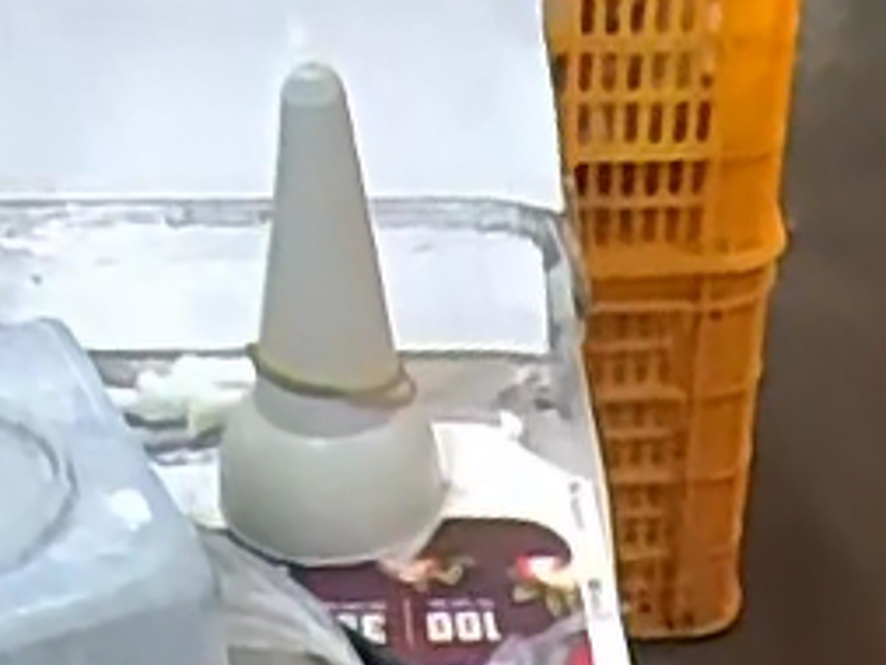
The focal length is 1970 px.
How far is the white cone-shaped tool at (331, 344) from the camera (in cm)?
57.9
